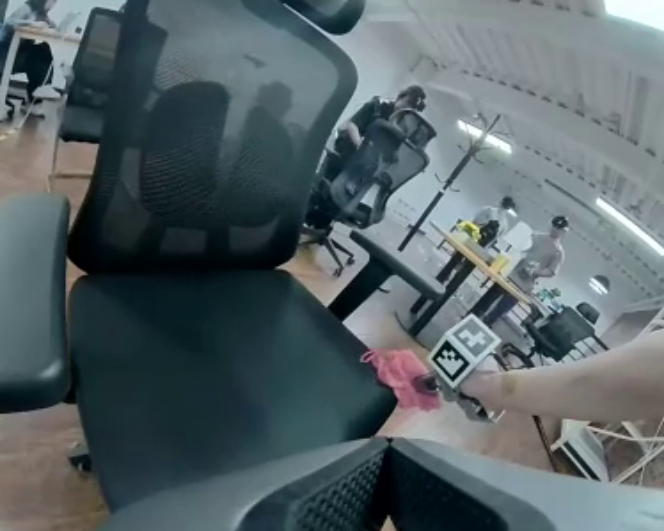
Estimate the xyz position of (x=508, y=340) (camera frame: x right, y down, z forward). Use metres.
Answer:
(2.145, 0.863, 2.736)

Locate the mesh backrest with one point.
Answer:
(212, 151)

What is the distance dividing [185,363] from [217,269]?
253mm

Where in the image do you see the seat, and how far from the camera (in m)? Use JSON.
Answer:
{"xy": [205, 364], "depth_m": 0.358}

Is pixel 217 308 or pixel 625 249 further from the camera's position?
pixel 625 249

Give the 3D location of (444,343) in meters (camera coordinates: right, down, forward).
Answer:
(0.162, 0.111, 0.352)

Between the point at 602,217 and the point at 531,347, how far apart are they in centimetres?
293.2

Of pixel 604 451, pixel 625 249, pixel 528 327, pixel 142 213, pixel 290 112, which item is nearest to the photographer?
pixel 142 213

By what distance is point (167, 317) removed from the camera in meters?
0.399

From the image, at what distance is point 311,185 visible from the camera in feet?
1.988

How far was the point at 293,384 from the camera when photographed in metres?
0.391

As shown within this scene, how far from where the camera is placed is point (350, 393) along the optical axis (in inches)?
16.33

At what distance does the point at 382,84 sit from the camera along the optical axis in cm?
390.4

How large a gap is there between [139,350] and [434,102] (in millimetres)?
5228

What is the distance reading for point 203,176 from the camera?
17.55 inches

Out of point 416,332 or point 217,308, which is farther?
point 416,332

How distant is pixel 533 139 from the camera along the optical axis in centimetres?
357.8

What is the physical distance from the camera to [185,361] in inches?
13.65

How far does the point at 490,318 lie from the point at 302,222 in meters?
2.658
